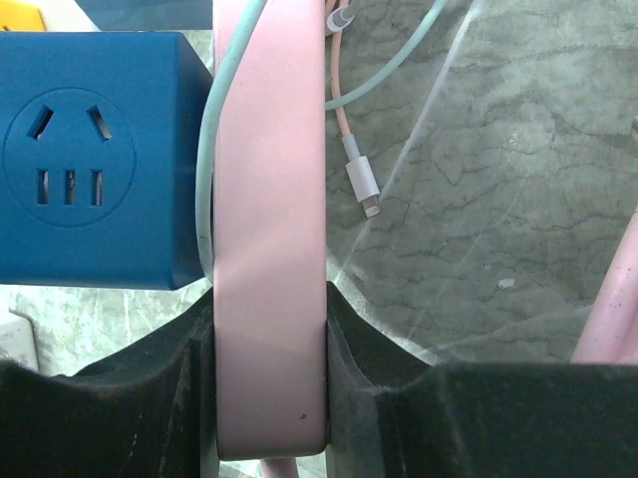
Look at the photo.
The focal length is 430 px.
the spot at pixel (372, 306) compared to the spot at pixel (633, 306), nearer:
The spot at pixel (633, 306)
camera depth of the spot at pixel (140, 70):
9.2cm
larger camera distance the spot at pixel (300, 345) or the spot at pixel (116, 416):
The spot at pixel (300, 345)
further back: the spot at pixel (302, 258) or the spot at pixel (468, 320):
The spot at pixel (468, 320)
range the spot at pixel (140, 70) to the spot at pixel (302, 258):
5.6cm
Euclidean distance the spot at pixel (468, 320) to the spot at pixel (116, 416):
11.8cm
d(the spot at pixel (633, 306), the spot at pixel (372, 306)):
7.8cm
